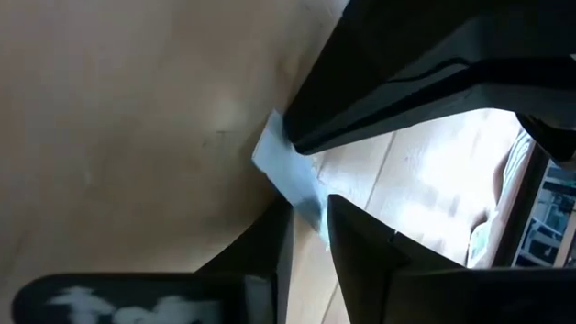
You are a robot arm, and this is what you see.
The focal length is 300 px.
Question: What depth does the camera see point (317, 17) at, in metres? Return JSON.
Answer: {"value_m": 0.09}

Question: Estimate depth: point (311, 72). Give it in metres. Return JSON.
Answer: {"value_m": 0.08}

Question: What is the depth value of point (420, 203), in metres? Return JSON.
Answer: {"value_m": 0.18}

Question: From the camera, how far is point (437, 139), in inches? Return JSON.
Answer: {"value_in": 7}

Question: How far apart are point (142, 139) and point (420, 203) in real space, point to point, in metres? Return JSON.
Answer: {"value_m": 0.17}

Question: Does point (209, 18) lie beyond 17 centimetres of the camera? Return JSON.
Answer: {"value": false}

